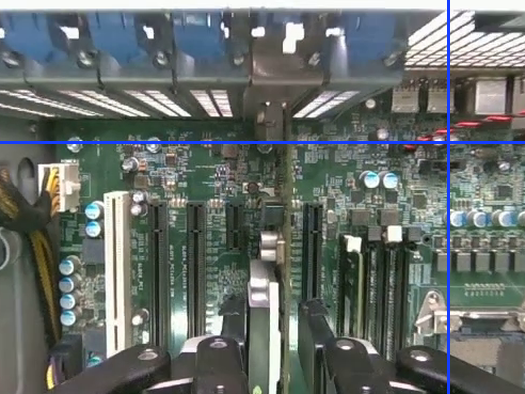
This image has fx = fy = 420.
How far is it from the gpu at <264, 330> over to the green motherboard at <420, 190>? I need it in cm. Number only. 13.5
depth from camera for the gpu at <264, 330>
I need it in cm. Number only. 13.1
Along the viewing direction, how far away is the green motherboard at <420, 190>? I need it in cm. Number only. 22.8
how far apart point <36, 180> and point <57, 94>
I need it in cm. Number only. 9.5
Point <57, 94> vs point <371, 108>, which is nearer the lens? point <57, 94>
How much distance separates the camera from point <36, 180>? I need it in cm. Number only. 20.8
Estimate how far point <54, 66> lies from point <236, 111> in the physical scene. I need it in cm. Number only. 8.8
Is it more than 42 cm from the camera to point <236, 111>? no
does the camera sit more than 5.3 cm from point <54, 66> yes
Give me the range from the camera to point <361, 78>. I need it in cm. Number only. 11.4
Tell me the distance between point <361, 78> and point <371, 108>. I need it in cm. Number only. 10.7
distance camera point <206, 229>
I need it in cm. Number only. 22.5
